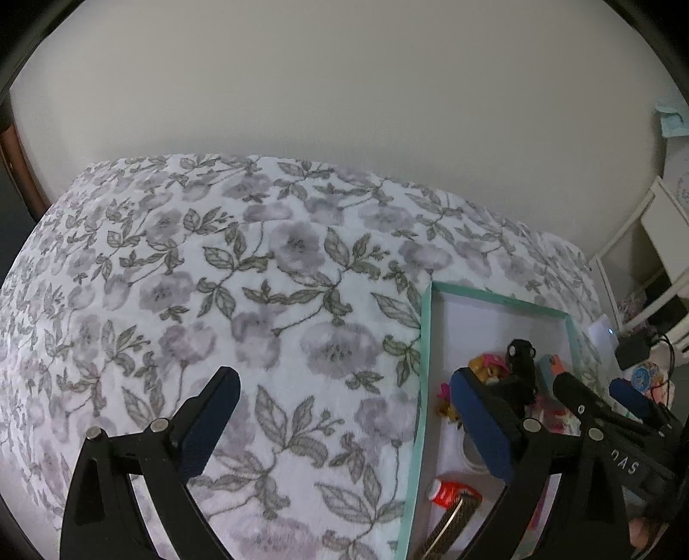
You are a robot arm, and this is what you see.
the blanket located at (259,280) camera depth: 27 cm
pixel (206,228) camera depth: 31 cm
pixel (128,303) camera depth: 24 cm
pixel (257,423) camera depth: 20 cm
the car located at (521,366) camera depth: 22 cm
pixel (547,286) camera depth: 32 cm
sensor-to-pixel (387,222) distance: 34 cm
